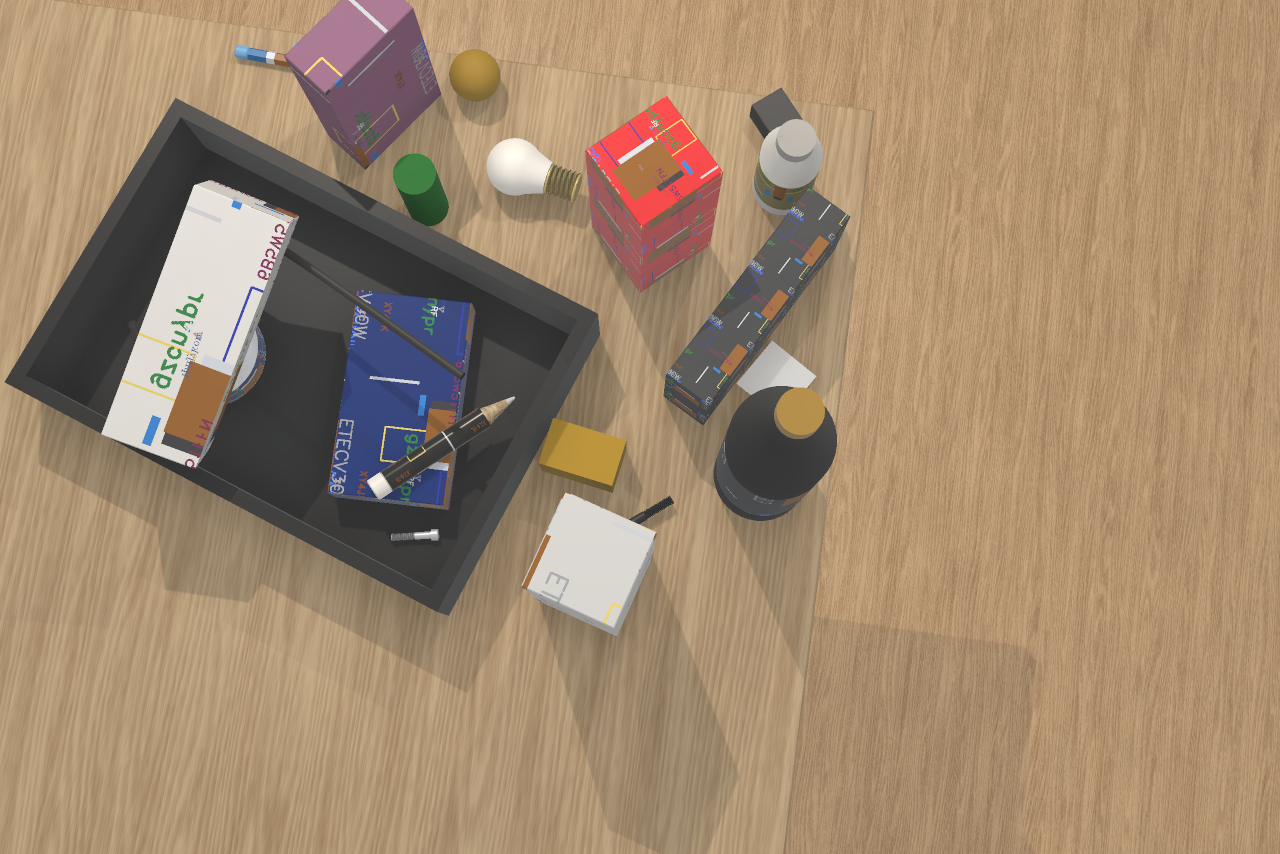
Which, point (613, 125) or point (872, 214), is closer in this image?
point (613, 125)

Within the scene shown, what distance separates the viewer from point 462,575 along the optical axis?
3.868 feet

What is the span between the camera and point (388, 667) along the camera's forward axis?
121.1cm

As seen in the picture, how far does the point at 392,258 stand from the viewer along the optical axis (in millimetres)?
1263

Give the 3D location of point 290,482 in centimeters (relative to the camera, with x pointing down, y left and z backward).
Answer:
(4.5, 28.3, -123.2)

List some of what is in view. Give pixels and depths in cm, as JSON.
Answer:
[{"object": "marker", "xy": [436, 448], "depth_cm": 118.9}]

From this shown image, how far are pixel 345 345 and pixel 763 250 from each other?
0.353m

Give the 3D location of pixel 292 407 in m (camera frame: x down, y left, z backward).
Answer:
(-0.016, 0.284, -1.242)

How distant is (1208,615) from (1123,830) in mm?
312

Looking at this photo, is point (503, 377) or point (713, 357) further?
point (503, 377)

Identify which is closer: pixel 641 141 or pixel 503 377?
pixel 641 141

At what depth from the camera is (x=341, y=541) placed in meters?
1.224

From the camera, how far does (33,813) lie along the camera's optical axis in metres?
1.192

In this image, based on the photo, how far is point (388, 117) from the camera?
1235 mm

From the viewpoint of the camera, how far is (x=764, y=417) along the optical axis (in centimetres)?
101.0

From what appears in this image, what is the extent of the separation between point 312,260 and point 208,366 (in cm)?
19.0

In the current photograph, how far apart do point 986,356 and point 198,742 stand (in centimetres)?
128.8

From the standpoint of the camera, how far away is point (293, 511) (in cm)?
122.8
